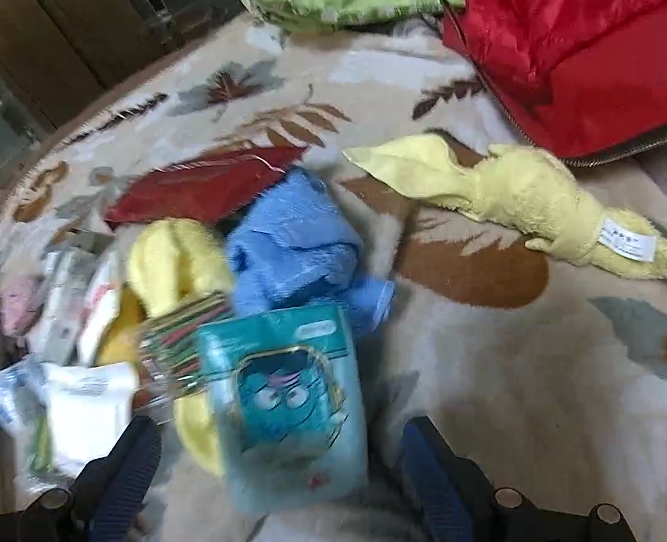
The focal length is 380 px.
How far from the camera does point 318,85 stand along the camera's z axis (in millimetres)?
327

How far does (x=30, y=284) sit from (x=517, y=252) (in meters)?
0.361

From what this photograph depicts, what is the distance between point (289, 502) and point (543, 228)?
0.555ft

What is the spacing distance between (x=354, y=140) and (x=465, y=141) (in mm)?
82

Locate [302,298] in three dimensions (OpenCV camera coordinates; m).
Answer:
(-0.012, 0.011, 0.148)

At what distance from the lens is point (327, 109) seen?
298 mm

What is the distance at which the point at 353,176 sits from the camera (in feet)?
0.829

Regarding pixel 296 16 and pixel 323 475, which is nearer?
pixel 323 475

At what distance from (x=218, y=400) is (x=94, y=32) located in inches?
41.83

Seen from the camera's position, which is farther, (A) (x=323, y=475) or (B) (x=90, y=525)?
(A) (x=323, y=475)

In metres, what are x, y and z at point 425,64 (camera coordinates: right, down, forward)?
(0.085, -0.182, 0.296)

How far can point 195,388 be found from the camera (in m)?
0.164

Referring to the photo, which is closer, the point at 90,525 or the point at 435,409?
the point at 90,525

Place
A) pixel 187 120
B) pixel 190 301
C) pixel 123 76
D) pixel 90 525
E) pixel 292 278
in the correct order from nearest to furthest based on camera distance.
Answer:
pixel 90 525 < pixel 292 278 < pixel 190 301 < pixel 187 120 < pixel 123 76

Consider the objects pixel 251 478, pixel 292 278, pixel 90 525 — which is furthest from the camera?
pixel 292 278

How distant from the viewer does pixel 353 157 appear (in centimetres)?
21.5

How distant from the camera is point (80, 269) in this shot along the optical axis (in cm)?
22.7

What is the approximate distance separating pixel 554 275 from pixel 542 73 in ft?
0.390

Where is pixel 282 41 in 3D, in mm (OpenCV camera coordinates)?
(-51, -282, 406)

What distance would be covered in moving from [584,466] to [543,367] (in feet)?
0.161

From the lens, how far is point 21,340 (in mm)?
251

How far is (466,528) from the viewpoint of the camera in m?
0.064

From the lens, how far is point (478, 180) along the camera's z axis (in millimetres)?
192
